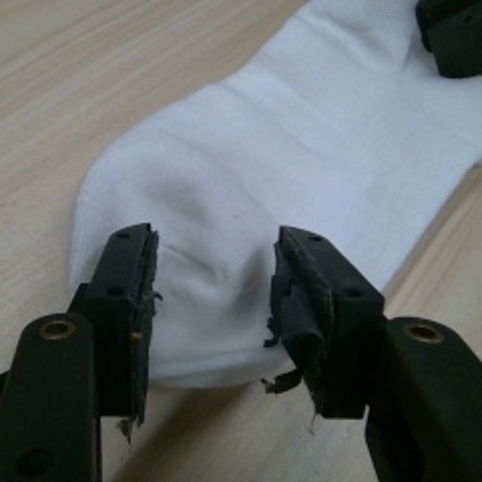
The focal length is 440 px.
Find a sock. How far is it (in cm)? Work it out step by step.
Pixel: (316, 151)
Endpoints: (219, 83), (384, 288)
Span in pixels = √((384 - 219)² + (288 - 83)²) = 263 px
Real span ≈ 8.2 cm
Distance from the camera = focal length · real span / span in pixels = 440 · 8.2 / 263 = 13.7 cm
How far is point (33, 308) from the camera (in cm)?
11.1
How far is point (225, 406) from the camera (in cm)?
10.3
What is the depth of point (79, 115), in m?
0.143
